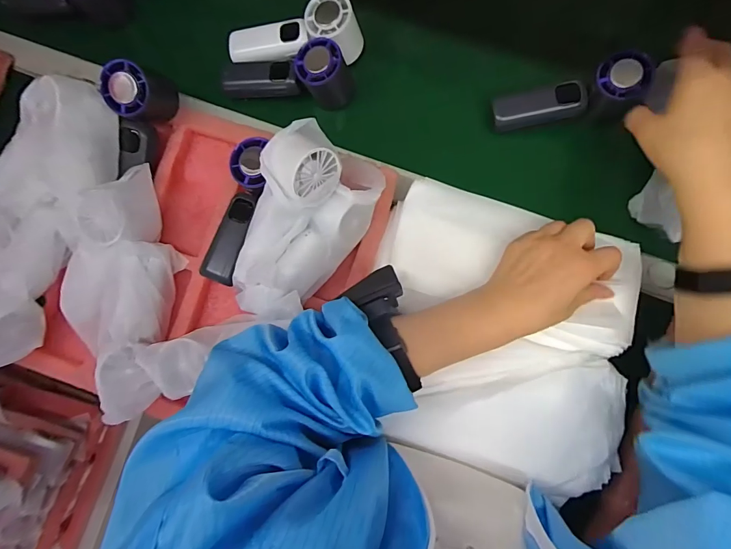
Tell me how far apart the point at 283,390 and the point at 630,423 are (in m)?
0.329

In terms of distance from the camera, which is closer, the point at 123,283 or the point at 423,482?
the point at 423,482

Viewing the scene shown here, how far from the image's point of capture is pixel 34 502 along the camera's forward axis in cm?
55.7

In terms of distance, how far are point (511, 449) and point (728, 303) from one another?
210mm

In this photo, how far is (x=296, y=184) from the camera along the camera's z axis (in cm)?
34.9

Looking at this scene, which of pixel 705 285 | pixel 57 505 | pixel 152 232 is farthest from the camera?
pixel 57 505

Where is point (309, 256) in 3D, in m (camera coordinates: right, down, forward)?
(-0.055, -0.018, 0.381)

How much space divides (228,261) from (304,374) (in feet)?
0.588

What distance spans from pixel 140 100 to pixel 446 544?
1.591 feet

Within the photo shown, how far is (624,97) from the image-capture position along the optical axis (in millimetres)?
392

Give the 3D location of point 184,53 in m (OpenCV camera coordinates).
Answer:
(-0.285, -0.348, 0.606)

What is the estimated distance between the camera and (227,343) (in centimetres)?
34.7

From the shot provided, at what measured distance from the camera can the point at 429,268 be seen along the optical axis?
0.380 metres

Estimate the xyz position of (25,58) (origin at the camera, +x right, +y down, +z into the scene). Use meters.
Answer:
(-0.456, -0.290, 0.517)

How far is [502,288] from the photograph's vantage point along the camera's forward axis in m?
0.332

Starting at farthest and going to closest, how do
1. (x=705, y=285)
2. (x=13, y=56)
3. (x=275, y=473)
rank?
(x=13, y=56) > (x=705, y=285) > (x=275, y=473)

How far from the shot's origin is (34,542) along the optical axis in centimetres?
60.6

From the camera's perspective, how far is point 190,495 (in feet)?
0.637

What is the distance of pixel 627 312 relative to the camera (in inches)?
14.81

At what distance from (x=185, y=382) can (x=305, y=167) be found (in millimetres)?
238

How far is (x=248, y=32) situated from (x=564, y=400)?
1.719ft

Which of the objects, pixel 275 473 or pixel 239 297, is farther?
pixel 239 297

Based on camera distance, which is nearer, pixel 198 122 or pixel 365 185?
pixel 365 185
